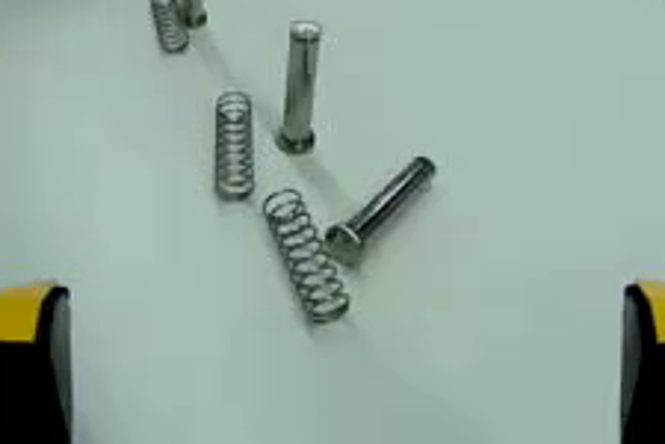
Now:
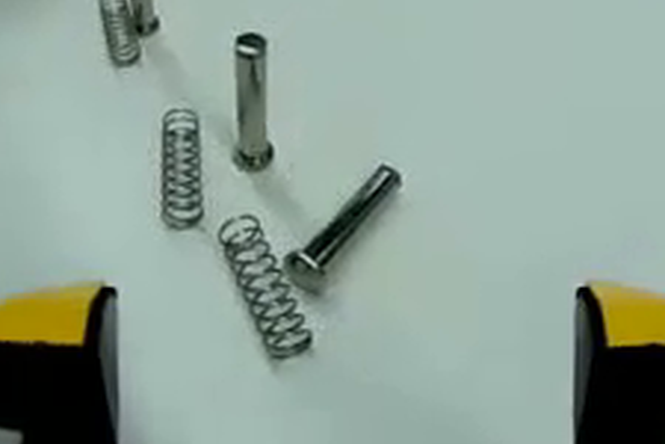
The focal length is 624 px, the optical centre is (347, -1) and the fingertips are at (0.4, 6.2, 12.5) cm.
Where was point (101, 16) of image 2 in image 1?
[151, 6]
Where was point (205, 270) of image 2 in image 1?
[251, 240]
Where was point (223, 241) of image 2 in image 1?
[267, 213]
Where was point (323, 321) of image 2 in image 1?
[359, 293]
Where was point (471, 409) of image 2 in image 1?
[498, 387]
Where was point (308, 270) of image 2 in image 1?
[348, 244]
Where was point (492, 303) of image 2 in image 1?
[519, 290]
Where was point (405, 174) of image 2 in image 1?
[439, 166]
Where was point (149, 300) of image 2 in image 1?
[194, 266]
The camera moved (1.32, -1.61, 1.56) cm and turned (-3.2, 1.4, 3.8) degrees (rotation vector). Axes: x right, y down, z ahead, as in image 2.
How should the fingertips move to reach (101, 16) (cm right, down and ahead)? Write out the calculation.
Match in image 1: (151, 6)
Lens distortion: too large to triangulate
Estimated depth ≈ 31.0 cm
Right of the camera ≈ -12.9 cm
Down from the camera ≈ 0.9 cm
From the fingertips = (right, down, depth) − fingertips = (-12.9, 0.9, 31.0) − (0.4, 6.2, 12.5) = (-13.3, -5.3, 18.5) cm
Would closing now pinch that exact spot? no
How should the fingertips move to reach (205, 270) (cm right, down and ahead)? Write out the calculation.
Match in image 1: (251, 240)
Lens distortion: too large to triangulate
Estimated depth ≈ 19.6 cm
Right of the camera ≈ -4.9 cm
Down from the camera ≈ 9.3 cm
From the fingertips = (right, down, depth) − fingertips = (-4.9, 9.3, 19.6) − (0.4, 6.2, 12.5) = (-5.3, 3.1, 7.1) cm
Would closing now pinch that exact spot? no
